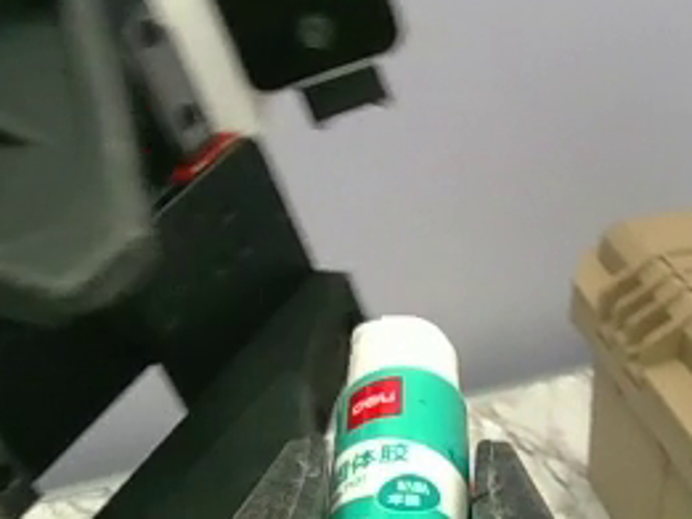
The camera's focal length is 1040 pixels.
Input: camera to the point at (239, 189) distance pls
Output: 24.2 cm
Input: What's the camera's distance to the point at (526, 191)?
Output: 80.9 cm
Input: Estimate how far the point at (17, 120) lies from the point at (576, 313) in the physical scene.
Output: 52.2 cm
